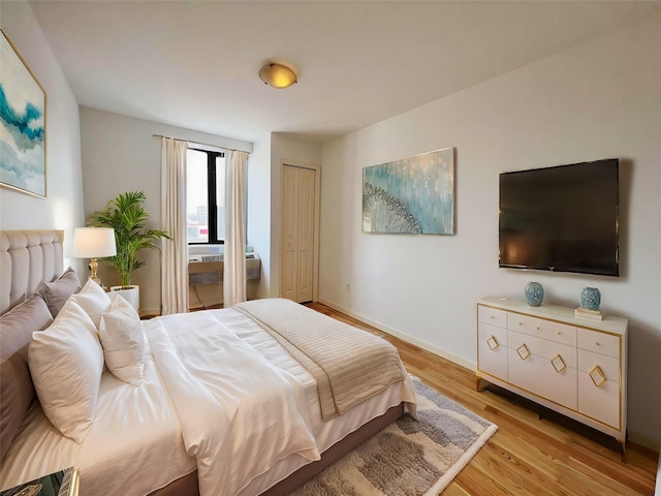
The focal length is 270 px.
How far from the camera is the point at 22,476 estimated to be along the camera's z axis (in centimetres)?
83

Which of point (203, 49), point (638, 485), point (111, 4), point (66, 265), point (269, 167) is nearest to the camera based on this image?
point (638, 485)

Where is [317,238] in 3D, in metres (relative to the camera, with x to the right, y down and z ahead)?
(-0.22, -0.16, 4.56)

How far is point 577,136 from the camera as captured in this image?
6.45ft

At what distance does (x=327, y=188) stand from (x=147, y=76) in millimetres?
2534

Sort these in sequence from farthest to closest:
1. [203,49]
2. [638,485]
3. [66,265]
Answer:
1. [66,265]
2. [203,49]
3. [638,485]

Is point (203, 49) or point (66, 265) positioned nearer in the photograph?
point (203, 49)

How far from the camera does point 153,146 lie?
3.64 metres

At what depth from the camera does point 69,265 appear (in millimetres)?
2564

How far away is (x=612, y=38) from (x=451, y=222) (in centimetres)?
159

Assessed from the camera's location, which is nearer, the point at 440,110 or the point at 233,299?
the point at 440,110

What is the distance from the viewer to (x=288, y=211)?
4285 millimetres

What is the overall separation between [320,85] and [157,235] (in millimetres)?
2653

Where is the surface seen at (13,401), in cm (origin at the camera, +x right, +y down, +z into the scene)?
(-101, 49, 87)

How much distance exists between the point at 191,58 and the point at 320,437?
9.23 ft

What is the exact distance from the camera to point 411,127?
10.0 ft

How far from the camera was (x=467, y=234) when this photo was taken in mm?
2600

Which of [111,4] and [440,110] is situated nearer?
[111,4]

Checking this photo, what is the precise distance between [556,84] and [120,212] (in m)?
4.48

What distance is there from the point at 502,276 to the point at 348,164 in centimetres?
245

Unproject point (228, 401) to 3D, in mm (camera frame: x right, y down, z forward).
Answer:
(-434, 655, 1167)

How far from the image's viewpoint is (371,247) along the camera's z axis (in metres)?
3.63

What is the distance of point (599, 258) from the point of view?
1833 millimetres
